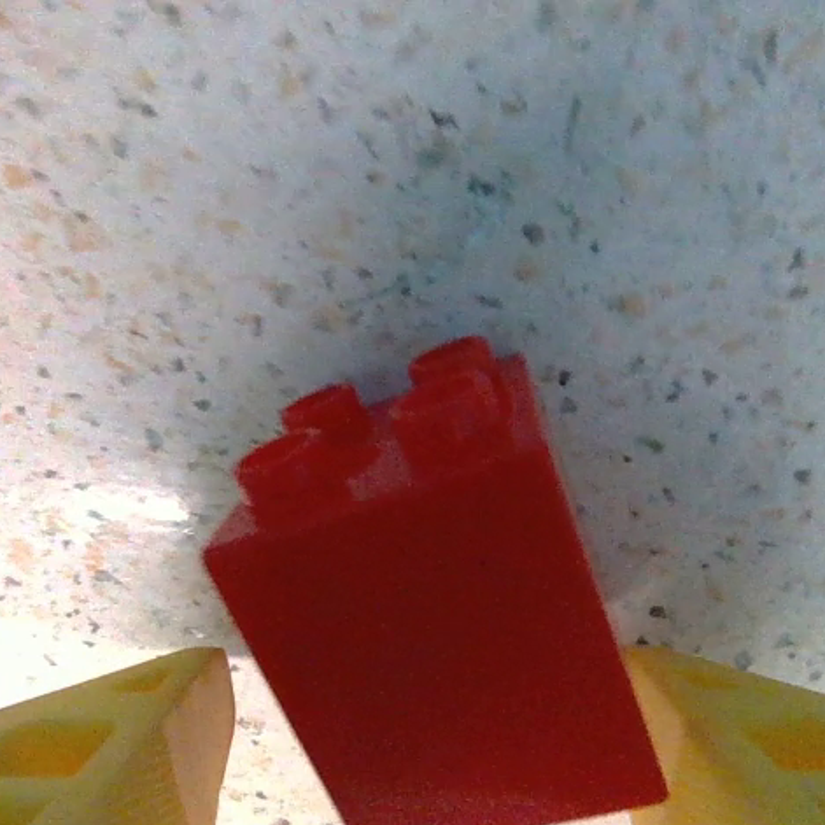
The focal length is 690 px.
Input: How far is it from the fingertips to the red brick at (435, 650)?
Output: 27 mm
